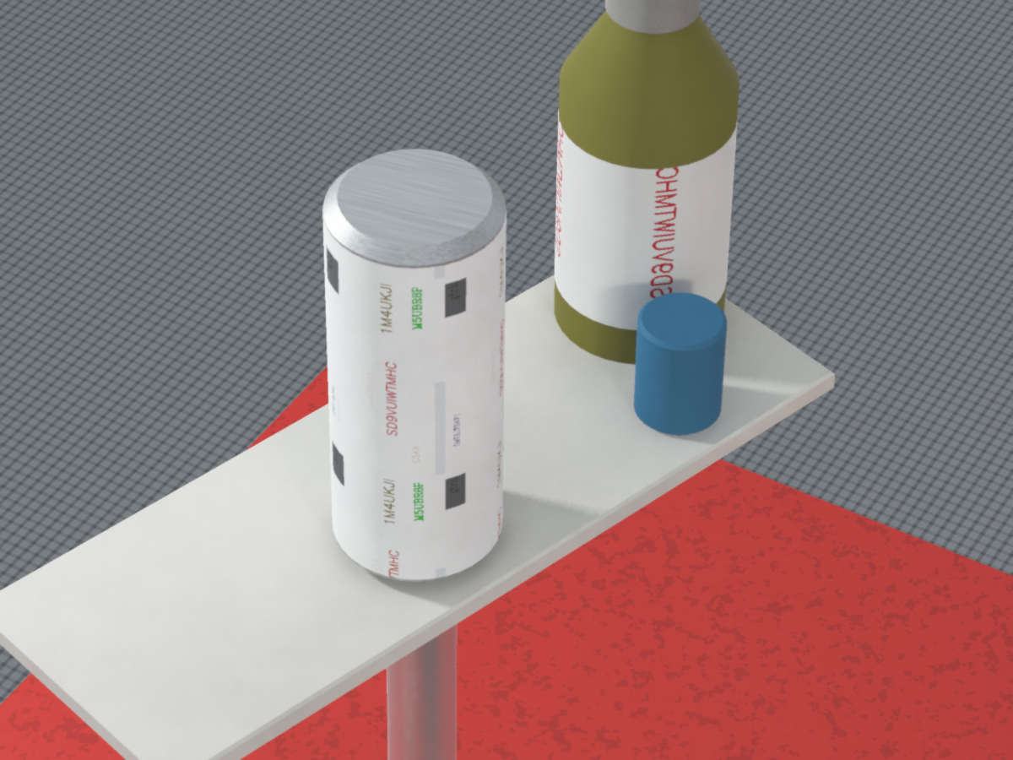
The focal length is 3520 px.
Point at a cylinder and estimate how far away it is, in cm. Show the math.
Pixel: (679, 363)
Edges: (677, 434), (683, 292)
Size in the image = sqrt((683 - 677)^2 + (434 - 292)^2) = 142 px
True size ≈ 4.6 cm
Distance = focal length * true size / size in the image = 3520 * 4.6 / 142 = 114.0 cm
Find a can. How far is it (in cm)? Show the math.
Pixel: (415, 362)
Edges: (327, 365), (504, 365)
Size in the image = 504 - 327 = 177 px
True size ≈ 5.2 cm
Distance = focal length * true size / size in the image = 3520 * 5.2 / 177 = 103.4 cm
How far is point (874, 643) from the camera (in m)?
1.439
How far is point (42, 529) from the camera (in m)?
2.475
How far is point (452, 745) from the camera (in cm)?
119.6
